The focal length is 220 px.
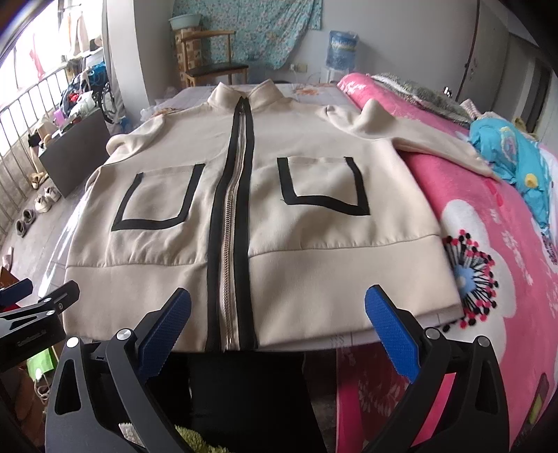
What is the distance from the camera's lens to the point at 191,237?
222mm

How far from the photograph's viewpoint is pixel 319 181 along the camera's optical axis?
28.5 centimetres

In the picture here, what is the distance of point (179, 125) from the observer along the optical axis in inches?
15.46

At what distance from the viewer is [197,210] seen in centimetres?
24.6

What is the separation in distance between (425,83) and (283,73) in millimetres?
1544

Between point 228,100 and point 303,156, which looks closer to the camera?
point 303,156

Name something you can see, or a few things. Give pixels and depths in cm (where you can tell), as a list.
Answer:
- pink blanket [488, 223]
- blue garment [513, 156]
- chair [216, 69]: 111.4 cm
- cream zip-up jacket [264, 223]: 23.6 cm
- zipper [230, 223]: 23.6 cm

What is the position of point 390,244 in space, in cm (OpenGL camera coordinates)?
(12.9, -1.5, -22.0)

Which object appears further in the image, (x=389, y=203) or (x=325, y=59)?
(x=325, y=59)

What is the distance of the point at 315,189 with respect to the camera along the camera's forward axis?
0.899 ft

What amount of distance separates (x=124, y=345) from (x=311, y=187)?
0.863 feet

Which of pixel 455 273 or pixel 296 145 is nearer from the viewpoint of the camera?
pixel 455 273

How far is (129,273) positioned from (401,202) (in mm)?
349

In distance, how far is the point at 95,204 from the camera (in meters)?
0.26

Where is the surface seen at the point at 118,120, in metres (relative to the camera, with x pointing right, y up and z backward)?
(-1.397, 0.973, -1.315)

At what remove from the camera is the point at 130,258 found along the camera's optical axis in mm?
205

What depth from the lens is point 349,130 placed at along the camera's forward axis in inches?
14.54

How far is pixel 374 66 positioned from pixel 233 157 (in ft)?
7.00
